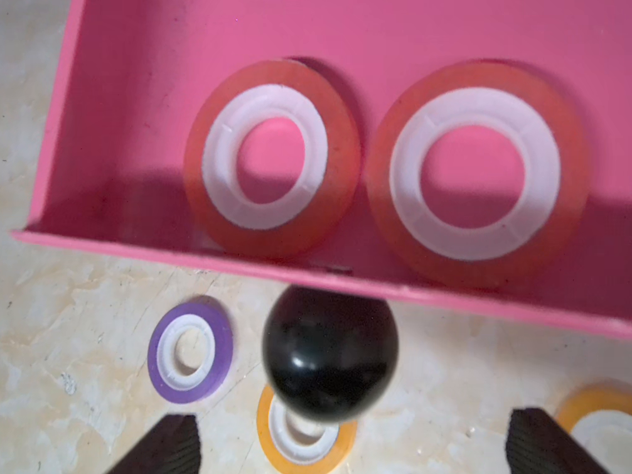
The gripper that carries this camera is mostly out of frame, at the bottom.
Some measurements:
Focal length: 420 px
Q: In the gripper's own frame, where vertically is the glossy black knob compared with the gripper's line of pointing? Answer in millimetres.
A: Up by 25 mm
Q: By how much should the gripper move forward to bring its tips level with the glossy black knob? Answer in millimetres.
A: Around 6 mm
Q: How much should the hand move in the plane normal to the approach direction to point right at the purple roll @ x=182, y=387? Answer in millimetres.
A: Left by 100 mm / down by 116 mm
